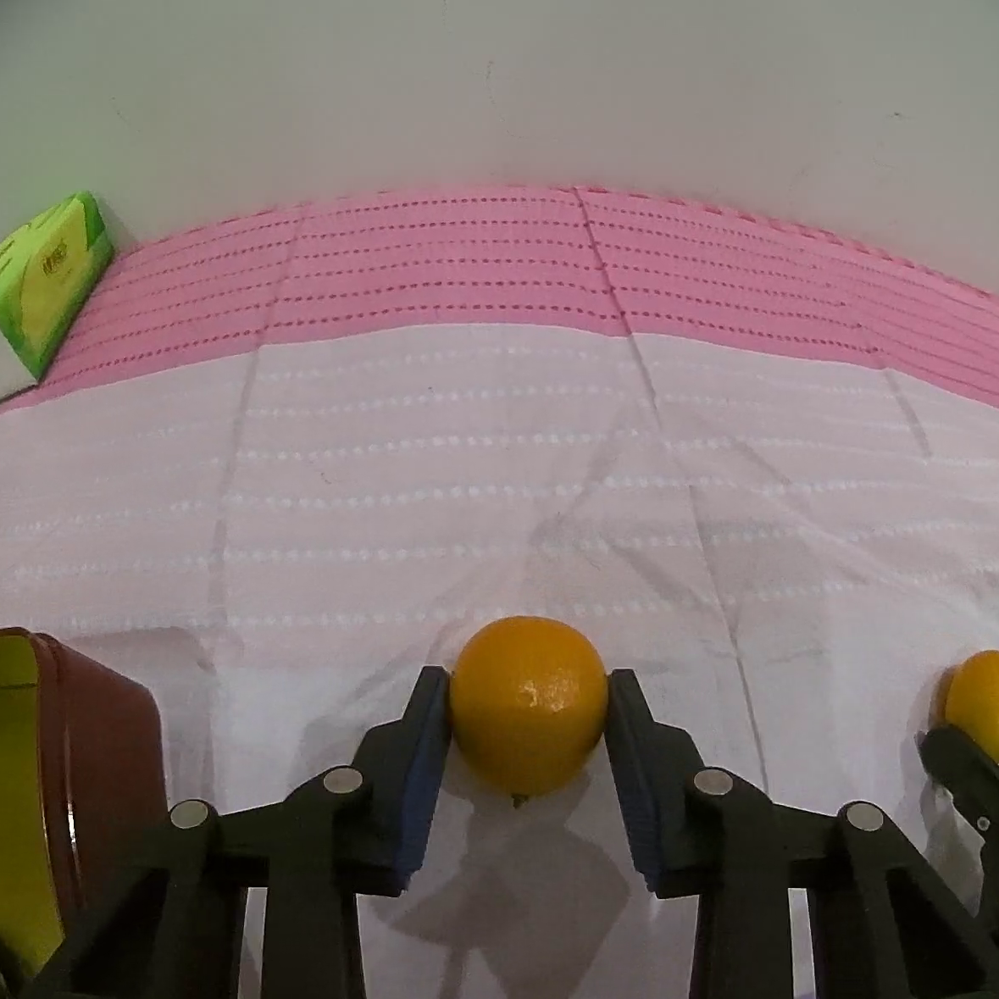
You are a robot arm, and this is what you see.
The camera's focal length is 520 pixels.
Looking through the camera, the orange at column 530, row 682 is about 10cm away.
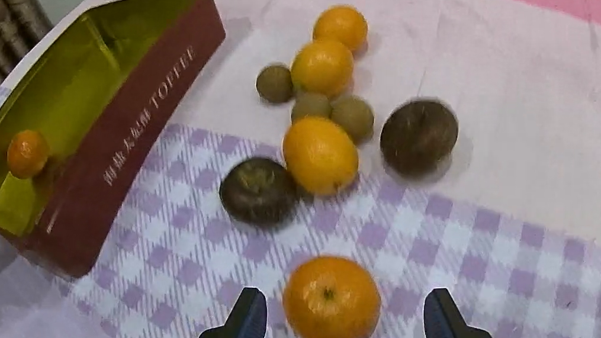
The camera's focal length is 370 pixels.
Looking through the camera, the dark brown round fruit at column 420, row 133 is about 17cm away.
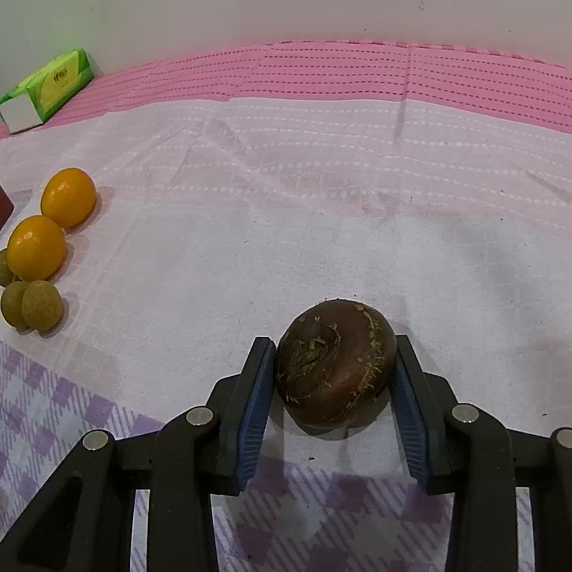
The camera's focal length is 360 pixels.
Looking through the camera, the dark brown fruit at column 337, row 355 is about 10cm away.
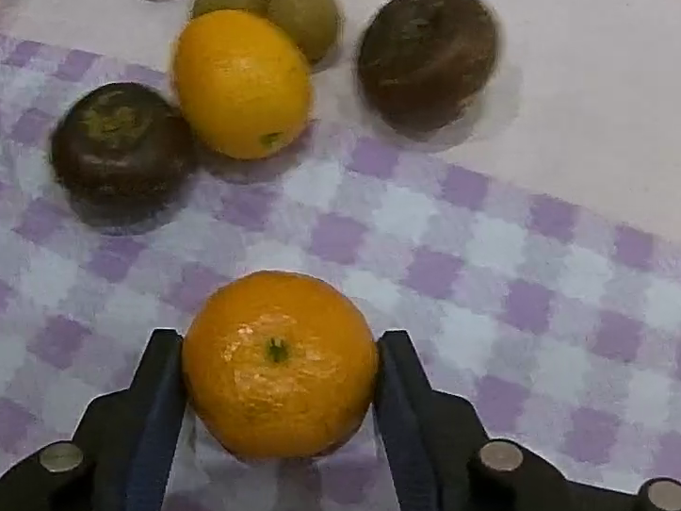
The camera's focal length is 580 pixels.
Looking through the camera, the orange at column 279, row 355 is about 10cm away.
